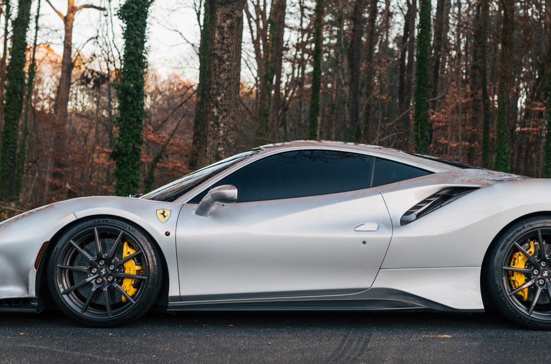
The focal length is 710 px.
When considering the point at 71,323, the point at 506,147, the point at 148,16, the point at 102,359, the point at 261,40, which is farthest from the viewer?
the point at 261,40

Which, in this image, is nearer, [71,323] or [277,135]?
[71,323]

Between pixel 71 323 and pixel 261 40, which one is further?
pixel 261 40

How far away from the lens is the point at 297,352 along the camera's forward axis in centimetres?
414

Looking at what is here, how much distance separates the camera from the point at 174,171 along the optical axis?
28748mm

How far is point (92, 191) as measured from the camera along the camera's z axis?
2816 centimetres

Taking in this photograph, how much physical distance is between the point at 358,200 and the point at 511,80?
19874 mm

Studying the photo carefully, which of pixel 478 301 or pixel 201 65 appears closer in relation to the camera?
pixel 478 301

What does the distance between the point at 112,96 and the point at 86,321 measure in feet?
127

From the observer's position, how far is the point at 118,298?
486 centimetres

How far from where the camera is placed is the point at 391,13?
32.8 m

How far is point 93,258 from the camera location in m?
4.81

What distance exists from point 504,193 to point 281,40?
2320cm

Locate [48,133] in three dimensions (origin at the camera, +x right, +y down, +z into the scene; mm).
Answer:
(-10022, -2165, 31962)

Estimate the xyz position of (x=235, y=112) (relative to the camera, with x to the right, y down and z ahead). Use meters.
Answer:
(-0.61, -1.07, 10.93)

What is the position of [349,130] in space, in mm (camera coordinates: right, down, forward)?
(3192, -2247, 30720)

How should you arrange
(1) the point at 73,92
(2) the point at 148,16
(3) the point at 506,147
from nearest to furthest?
(2) the point at 148,16 < (3) the point at 506,147 < (1) the point at 73,92

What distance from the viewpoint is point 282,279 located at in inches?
185

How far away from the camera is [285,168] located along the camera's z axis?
4.97m

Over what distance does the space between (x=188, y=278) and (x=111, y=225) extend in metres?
0.64

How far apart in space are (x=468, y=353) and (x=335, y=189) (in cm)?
139

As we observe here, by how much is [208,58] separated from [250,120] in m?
33.0

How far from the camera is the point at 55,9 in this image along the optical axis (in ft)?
97.7
